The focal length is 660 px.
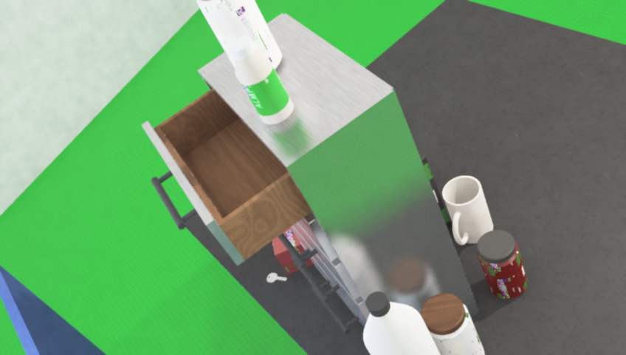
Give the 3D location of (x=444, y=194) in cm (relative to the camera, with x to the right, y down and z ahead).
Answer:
(24.1, 3.1, 121.9)

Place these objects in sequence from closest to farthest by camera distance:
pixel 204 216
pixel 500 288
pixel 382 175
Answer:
pixel 204 216
pixel 382 175
pixel 500 288

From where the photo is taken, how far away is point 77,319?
2.71 m

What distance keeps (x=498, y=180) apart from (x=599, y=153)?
19.7cm

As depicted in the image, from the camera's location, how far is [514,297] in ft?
3.76

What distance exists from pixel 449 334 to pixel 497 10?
1017mm

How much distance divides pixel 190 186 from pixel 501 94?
2.929 ft

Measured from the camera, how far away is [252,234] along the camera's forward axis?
2.783ft

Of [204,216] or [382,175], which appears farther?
[382,175]

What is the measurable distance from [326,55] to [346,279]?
32.5 cm

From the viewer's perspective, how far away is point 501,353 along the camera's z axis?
3.594 feet

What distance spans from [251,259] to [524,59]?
784 millimetres

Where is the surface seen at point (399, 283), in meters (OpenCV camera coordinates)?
(0.131, 0.162, 1.013)

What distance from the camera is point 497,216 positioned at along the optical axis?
1.28 meters

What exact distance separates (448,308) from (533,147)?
1.646 ft

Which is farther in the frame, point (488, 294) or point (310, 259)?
point (310, 259)

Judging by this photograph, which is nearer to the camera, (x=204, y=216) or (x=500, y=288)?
(x=204, y=216)

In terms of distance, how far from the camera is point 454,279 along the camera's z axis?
3.531 ft

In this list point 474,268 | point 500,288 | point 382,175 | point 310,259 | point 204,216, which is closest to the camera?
point 204,216

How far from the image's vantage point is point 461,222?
4.019ft

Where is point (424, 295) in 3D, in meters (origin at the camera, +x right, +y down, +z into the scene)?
(0.177, 0.188, 1.059)

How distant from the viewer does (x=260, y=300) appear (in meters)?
1.37

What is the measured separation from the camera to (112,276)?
2.81 m
